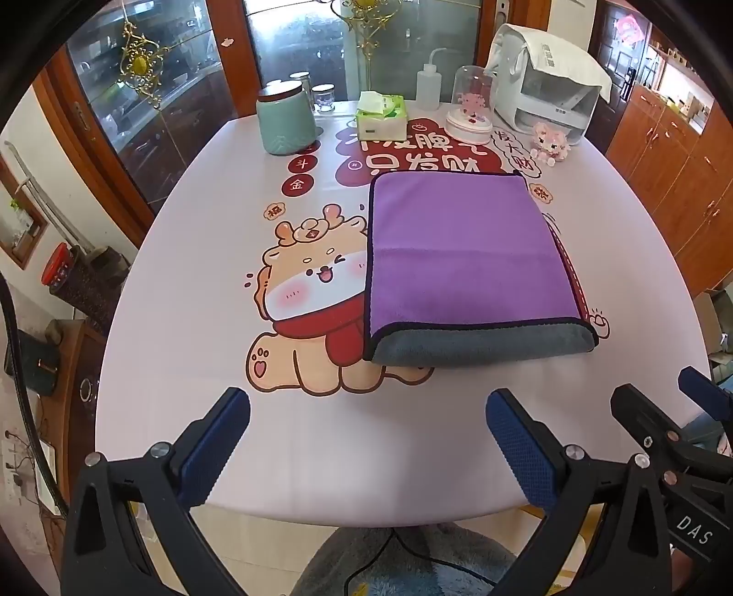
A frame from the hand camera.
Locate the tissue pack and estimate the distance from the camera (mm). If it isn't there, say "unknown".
(381, 117), 442 millimetres

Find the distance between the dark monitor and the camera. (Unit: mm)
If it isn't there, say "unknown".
unknown

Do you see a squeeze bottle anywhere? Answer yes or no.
Yes.

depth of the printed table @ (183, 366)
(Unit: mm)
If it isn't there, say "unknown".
295

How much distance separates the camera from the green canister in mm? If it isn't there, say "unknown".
411

